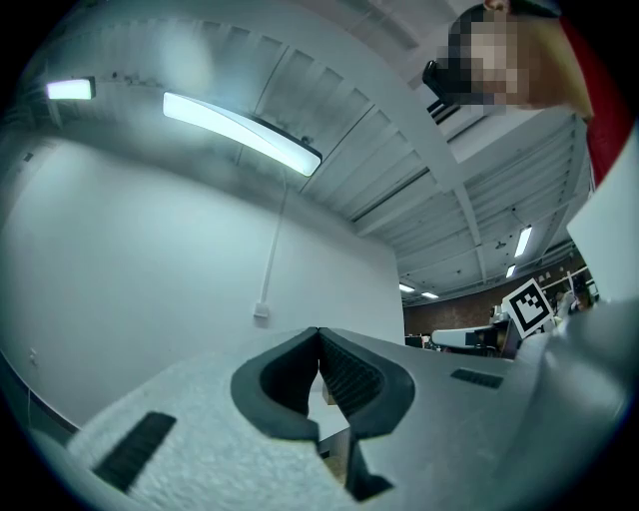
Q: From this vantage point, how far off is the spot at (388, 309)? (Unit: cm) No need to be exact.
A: It's about 180 cm away.
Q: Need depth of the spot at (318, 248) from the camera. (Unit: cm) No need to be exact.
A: Depth: 150 cm.
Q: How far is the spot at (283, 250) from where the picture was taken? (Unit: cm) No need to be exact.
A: It's roughly 127 cm from the lens.
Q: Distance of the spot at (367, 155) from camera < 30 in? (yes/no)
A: no
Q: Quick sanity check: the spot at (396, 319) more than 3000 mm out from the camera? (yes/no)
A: no
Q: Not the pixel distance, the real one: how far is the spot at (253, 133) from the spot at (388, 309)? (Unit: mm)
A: Around 2262 mm, point to point.
